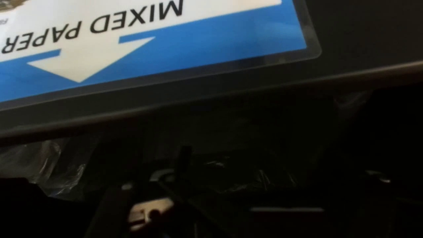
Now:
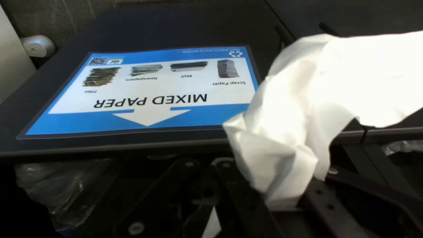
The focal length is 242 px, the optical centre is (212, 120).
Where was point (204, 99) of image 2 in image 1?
[178, 12]
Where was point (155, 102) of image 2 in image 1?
[95, 30]
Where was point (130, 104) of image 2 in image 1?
[55, 39]
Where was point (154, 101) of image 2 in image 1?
[93, 29]
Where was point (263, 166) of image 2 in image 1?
out of view
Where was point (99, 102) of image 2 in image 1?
[9, 42]
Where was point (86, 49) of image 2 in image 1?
out of view
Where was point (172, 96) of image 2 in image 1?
[122, 13]
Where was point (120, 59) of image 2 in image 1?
out of view
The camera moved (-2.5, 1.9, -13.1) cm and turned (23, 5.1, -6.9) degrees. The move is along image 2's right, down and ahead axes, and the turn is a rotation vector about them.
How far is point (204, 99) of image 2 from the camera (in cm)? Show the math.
Match in image 1: (178, 12)
Lens distortion: small
Corrected for the turn = (178, 12) rotated by (-23, -5.1, 6.9) degrees = (166, 110)
Shift in x = 166 - 204 = -38 px
Pixels from centre = 166 - 212 = -46 px
Depth = (focal length × move right - pixels from centre × move ahead) / shift = (242 × (-2.5) - (-46) × (-13.1)) / (-38) = (-605 - 602.6) / (-38) = -1207.6 / (-38) = 31.8 cm
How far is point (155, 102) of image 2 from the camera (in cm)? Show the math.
Match in image 1: (95, 30)
Lens distortion: small
Corrected for the turn = (95, 30) rotated by (-23, -5.1, 6.9) degrees = (83, 115)
Shift in x = 83 - 155 = -72 px
Pixels from centre = 83 - 212 = -129 px
Depth = (focal length × move right - pixels from centre × move ahead) / shift = (242 × (-2.5) - (-129) × (-13.1)) / (-72) = (-605 - 1689.9) / (-72) = -2294.9 / (-72) = 31.9 cm
